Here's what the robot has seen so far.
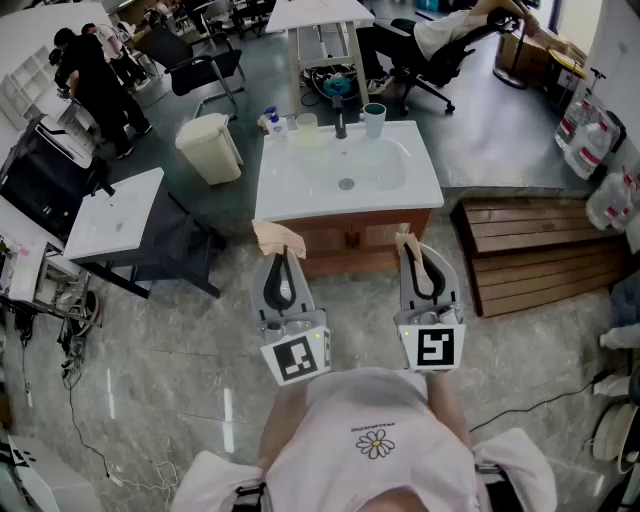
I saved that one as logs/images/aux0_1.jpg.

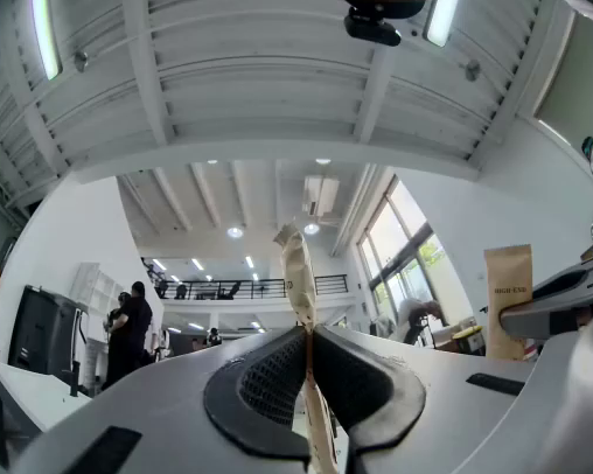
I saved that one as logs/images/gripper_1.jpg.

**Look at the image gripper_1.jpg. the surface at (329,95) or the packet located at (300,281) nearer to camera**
packet located at (300,281)

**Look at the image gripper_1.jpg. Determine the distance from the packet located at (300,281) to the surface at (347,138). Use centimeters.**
182

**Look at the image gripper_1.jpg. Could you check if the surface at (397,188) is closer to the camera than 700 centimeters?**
yes

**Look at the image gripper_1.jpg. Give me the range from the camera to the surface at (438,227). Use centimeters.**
253

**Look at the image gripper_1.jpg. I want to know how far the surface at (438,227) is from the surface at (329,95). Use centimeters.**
271

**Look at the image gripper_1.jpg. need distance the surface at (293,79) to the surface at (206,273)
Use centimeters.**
650

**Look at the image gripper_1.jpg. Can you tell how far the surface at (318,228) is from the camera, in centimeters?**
607

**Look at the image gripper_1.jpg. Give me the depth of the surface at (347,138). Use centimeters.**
155

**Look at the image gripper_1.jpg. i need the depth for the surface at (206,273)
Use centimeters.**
609

